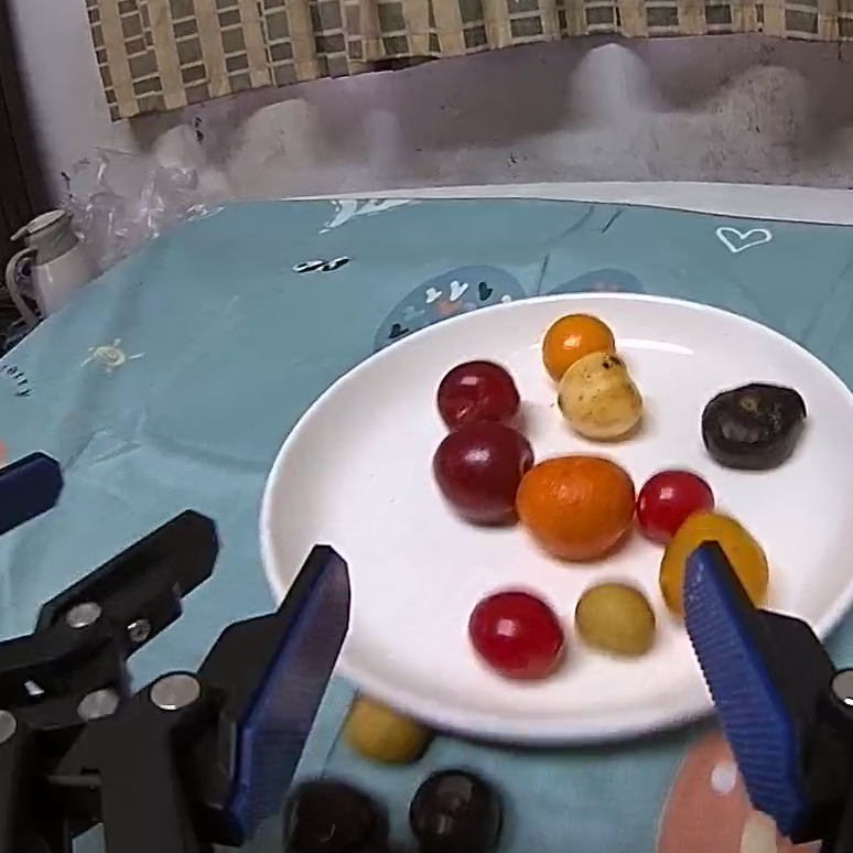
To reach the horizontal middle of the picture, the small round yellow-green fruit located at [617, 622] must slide left.
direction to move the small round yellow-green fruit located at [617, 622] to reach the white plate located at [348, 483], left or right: left
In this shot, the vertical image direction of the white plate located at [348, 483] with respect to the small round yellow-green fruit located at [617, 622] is up.
